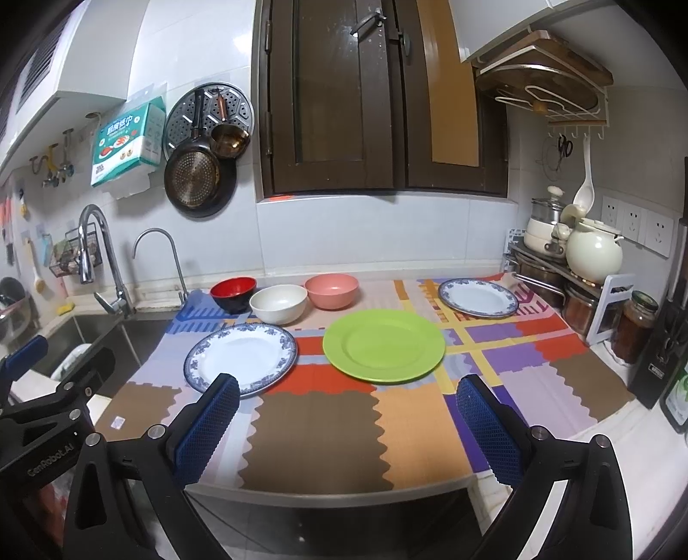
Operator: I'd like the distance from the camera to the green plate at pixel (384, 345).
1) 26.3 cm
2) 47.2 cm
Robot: 2) 47.2 cm
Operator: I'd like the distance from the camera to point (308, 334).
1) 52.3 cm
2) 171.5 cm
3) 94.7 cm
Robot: 1) 52.3 cm
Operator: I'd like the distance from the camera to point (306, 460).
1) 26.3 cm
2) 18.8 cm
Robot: 1) 26.3 cm
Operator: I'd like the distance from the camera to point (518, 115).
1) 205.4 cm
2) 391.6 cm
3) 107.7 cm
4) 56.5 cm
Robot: 4) 56.5 cm
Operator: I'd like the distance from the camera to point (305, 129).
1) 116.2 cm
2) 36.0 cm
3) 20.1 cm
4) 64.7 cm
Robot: 4) 64.7 cm
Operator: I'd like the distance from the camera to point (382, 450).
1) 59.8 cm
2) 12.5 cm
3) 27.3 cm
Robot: 3) 27.3 cm
